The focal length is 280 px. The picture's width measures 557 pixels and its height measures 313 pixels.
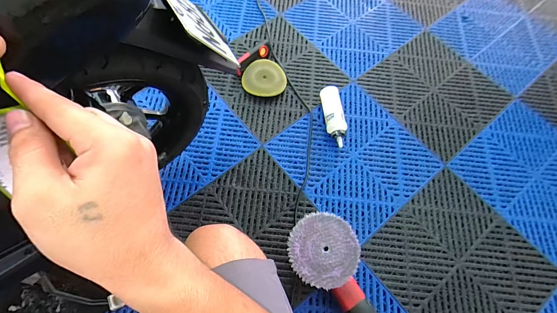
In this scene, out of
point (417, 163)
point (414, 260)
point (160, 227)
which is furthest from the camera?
point (417, 163)

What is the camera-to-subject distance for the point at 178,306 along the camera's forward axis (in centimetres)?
18.5

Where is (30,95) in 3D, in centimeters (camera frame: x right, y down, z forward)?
(-14.9, -3.7, 16.8)

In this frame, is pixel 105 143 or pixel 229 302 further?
pixel 229 302

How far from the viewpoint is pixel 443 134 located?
830mm

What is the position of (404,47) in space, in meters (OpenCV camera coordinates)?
(0.428, -0.373, 0.949)

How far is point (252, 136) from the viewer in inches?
33.60

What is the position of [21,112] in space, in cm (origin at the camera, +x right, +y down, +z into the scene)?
(-15.5, -2.7, 16.8)

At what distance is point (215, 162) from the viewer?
2.680 ft

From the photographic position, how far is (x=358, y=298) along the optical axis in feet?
2.047

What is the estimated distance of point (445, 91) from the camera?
0.871 meters

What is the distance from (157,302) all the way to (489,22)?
1251 millimetres

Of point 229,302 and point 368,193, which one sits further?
point 368,193

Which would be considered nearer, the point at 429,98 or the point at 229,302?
the point at 229,302

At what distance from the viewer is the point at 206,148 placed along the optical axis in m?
0.831

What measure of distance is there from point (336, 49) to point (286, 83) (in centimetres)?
22.1

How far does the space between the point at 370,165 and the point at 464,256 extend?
0.334m

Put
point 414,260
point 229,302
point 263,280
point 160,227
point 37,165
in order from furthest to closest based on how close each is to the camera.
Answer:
point 414,260 > point 263,280 > point 229,302 > point 160,227 > point 37,165

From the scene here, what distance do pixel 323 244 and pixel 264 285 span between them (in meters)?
0.188

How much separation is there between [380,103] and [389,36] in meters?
0.270

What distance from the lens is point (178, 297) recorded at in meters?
0.185

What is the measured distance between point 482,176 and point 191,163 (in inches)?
32.38

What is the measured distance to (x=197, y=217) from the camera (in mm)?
763
